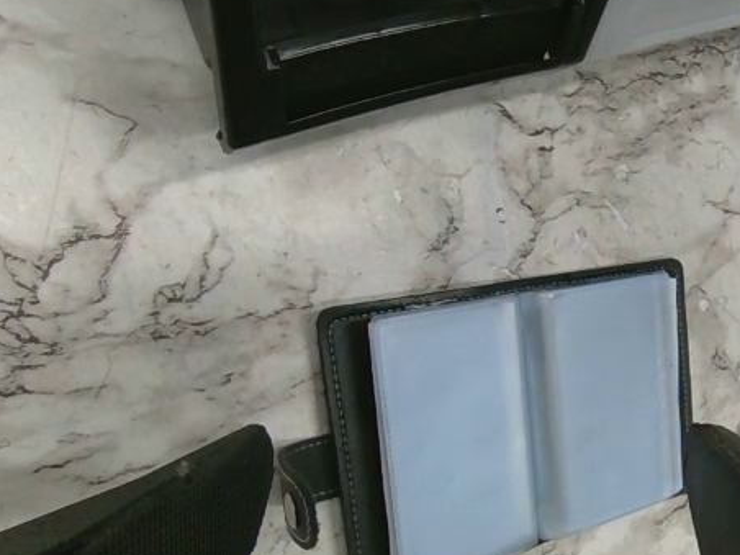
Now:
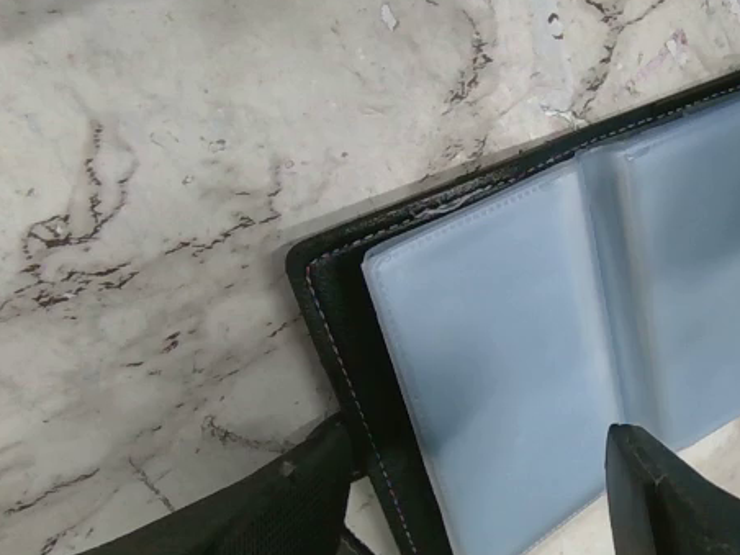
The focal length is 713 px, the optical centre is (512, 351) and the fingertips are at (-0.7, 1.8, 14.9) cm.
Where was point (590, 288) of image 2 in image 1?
[516, 385]
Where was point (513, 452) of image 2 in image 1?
[450, 495]
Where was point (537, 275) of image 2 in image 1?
[480, 365]
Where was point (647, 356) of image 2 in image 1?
[554, 445]
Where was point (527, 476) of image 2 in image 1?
[459, 515]
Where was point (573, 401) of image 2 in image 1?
[497, 467]
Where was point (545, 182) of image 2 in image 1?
[493, 303]
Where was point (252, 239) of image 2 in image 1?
[293, 318]
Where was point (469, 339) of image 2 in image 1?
[428, 398]
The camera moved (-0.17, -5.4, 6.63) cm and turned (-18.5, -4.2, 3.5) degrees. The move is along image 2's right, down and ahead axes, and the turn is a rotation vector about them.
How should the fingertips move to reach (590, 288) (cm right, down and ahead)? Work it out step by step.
Same point in image 1: (516, 385)
Lens distortion: small
With the camera's turn undone = (516, 385) rotated by (18.5, 4.2, -3.5) degrees = (565, 147)
Shift in y = 147 - 288 = -141 px
Pixels from centre = 147 - 351 = -204 px
Depth = (focal length · move down - pixels from centre · move ahead) / shift = (713 · (-5.4) - (-204) · 6.63) / (-141) = (-3850.2 - (-1352.52)) / (-141) = -2497.68 / (-141) = 17.7 cm
Right of the camera = (x - centre x) · depth / focal length = (590 - 512) · 17.7 / 713 = 1.9 cm
Down from the camera = (y - centre y) · depth / focal length = (288 - 351) · 17.7 / 713 = -1.6 cm
Offset = (right, down, depth) - fingertips = (1.9, -1.6, 17.7) - (-0.7, 1.8, 14.9) = (2.6, -3.4, 2.8) cm
If I closed now, would that point be between the fingertips? no
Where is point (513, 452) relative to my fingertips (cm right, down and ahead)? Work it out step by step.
Same point in image 1: (450, 495)
Lens distortion: small
With the camera's turn undone = (450, 495) rotated by (18.5, 4.2, -3.5) degrees = (505, 264)
Shift in y = 264 - 452 = -188 px
Pixels from centre = 264 - 351 = -87 px
Depth = (focal length · move down - pixels from centre · move ahead) / shift = (713 · (-5.4) - (-87) · 6.63) / (-188) = (-3850.2 - (-576.81)) / (-188) = -3273.39 / (-188) = 17.4 cm
Right of the camera = (x - centre x) · depth / focal length = (513 - 512) · 17.4 / 713 = 0.0 cm
Down from the camera = (y - centre y) · depth / focal length = (452 - 351) · 17.4 / 713 = 2.5 cm
Offset = (right, down, depth) - fingertips = (0.0, 2.5, 17.4) - (-0.7, 1.8, 14.9) = (0.7, 0.7, 2.5) cm
If I closed now, would that point be between the fingertips? no
